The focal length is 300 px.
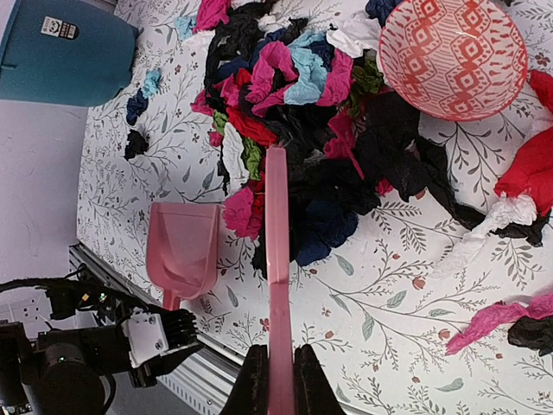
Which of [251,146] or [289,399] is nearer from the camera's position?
[289,399]

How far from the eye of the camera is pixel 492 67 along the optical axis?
18.2cm

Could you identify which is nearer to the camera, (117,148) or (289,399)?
(289,399)

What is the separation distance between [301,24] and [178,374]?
546 millimetres

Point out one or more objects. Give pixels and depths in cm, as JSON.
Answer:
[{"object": "pink plastic dustpan", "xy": [181, 252], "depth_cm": 40.4}, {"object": "round pink patterned dish", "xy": [454, 57], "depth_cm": 20.6}]

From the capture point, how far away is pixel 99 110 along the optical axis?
23.12 inches

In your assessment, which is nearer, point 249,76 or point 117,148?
point 249,76

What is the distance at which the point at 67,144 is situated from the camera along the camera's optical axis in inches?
25.76

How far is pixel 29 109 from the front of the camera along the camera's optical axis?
0.538 m

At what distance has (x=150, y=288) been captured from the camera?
0.459 m

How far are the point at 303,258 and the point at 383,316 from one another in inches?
3.80

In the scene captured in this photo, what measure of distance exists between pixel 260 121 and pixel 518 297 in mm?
288

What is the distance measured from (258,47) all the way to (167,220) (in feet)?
0.893

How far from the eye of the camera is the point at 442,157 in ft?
0.718

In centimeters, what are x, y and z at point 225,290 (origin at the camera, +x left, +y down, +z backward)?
(6.6, 10.6, -36.1)

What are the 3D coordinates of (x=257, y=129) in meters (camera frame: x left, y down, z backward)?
(0.020, -0.075, -0.282)

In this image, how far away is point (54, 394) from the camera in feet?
0.501

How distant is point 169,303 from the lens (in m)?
0.384
